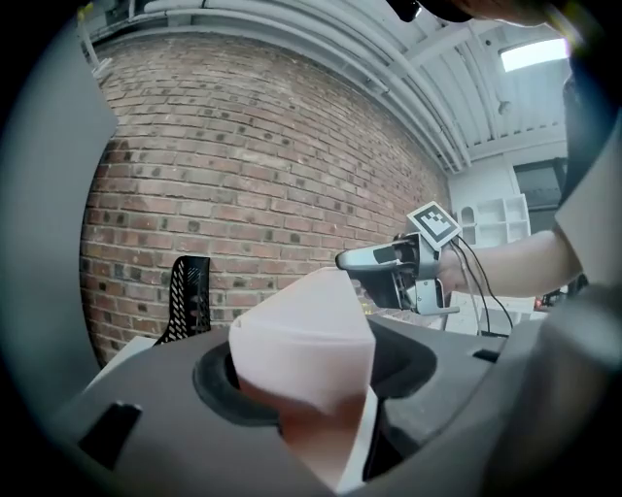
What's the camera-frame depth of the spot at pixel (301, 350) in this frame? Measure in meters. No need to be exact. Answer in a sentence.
The spot at pixel (301, 350) sits about 0.06 m away.

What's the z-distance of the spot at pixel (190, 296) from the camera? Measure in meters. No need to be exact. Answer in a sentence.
Its depth is about 0.39 m.

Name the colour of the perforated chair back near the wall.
Black

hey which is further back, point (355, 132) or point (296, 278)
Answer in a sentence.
Point (355, 132) is deeper.

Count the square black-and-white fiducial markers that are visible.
One

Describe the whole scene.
A wide, fisheye view shows a room with a red-brown brick wall and white pipes running along the ceiling. In the foreground, a pale pinkish object sits between the dark parts of a gripper. On the right, a person's arm reaches in beside a mechanical device with a square patterned marker and cables, with white shelving behind.

